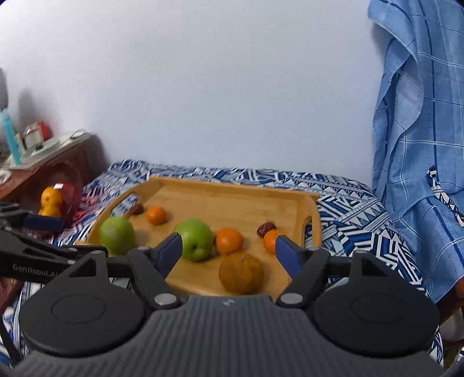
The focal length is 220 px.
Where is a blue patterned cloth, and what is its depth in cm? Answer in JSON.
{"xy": [355, 220], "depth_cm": 36.1}
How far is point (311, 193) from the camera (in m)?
0.39
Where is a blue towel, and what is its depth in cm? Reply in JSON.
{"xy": [405, 192], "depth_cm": 39.2}
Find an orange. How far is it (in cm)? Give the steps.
Pixel: (228, 241)
Edges: (215, 241), (243, 241)
Size in the image = 243 − 215 = 28 px
Real size ≈ 3.7 cm
Distance = focal length × real size / size in the image = 220 × 3.7 / 28 = 29.1 cm
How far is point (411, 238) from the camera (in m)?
0.36
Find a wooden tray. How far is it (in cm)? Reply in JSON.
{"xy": [242, 207], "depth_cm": 39.5}
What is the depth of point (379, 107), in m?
0.43
